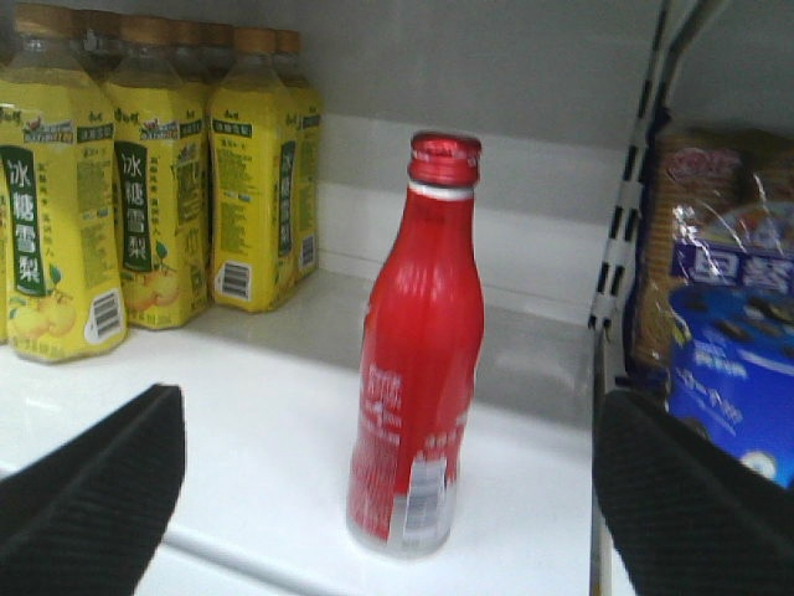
In reality, the red cap is 2.5 centimeters wide.
Seen from the camera, the red cap lies at a depth of 23.2 centimeters.
